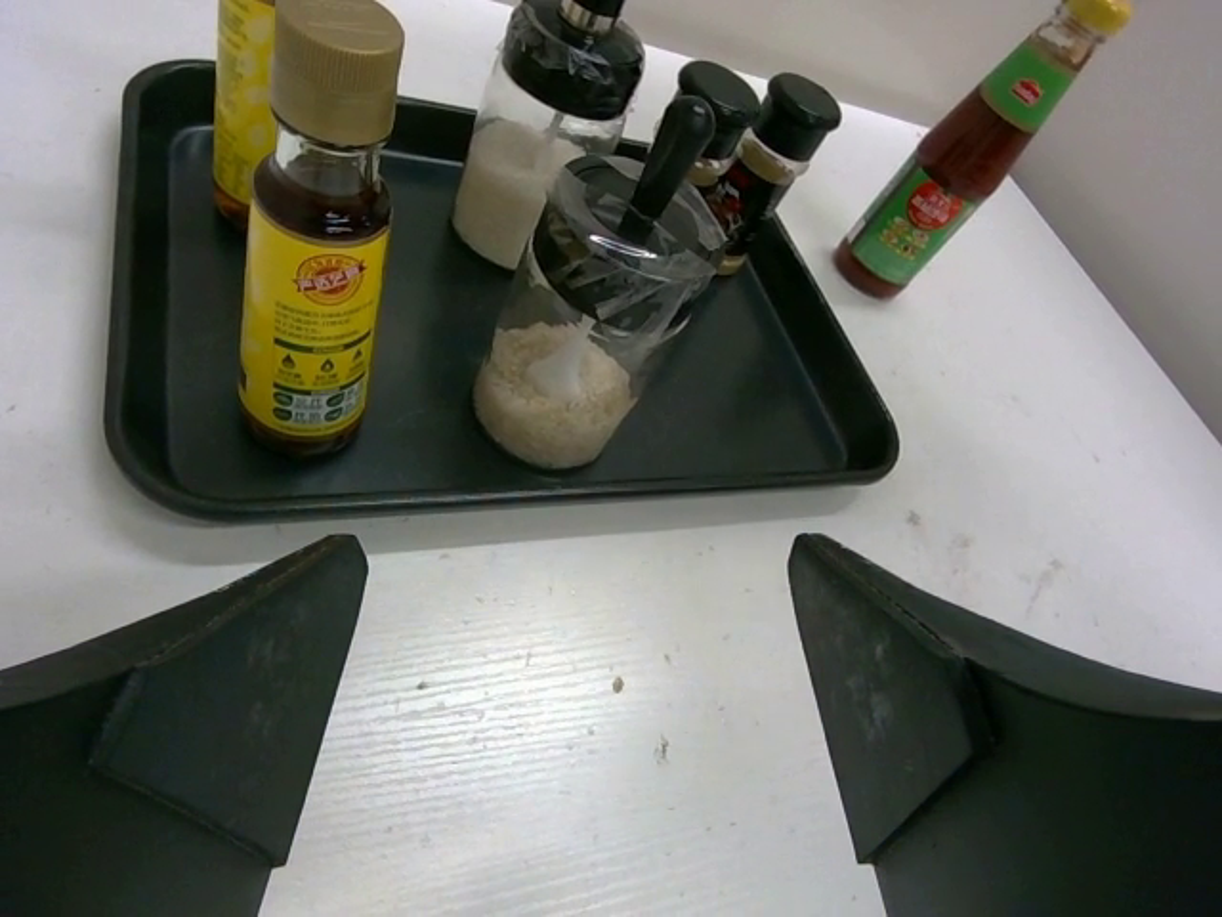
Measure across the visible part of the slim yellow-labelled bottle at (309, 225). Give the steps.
Actual span ≈ 3.6 cm
Opposite edges: (251, 221), (388, 232)
Apparent span = √((388 − 251)² + (232 − 221)²) = 137 px
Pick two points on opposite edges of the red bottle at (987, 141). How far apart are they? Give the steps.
Actual span ≈ 4.7 cm
Opposite edges: (952, 109), (1013, 164)
Apparent span = √((1013 − 952)² + (164 − 109)²) = 82 px
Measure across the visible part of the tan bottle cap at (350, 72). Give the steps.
Actual span ≈ 2.8 cm
Opposite edges: (271, 67), (395, 76)
Apparent span = √((395 − 271)² + (76 − 67)²) = 124 px
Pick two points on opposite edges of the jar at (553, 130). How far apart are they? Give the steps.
Actual span ≈ 6.0 cm
Opposite edges: (481, 106), (611, 150)
Apparent span = √((611 − 481)² + (150 − 106)²) = 137 px
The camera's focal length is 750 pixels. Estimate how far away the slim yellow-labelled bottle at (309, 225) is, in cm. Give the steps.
Depth = focal length × actual span / apparent span = 750 × 3.6 / 137 = 19.7 cm
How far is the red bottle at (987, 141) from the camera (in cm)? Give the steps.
Depth = focal length × actual span / apparent span = 750 × 4.7 / 82 = 43.0 cm
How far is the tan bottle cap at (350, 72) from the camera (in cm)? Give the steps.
Depth = focal length × actual span / apparent span = 750 × 2.8 / 124 = 16.9 cm
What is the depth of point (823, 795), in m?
0.278
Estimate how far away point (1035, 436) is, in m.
0.477
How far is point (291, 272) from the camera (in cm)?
20.6
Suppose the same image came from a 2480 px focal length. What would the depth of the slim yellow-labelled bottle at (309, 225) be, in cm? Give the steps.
Depth = focal length × actual span / apparent span = 2480 × 3.6 / 137 = 65.2 cm
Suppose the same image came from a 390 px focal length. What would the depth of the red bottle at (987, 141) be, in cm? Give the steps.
Depth = focal length × actual span / apparent span = 390 × 4.7 / 82 = 22.4 cm
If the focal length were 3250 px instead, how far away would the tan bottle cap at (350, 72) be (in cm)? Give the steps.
Depth = focal length × actual span / apparent span = 3250 × 2.8 / 124 = 73.4 cm
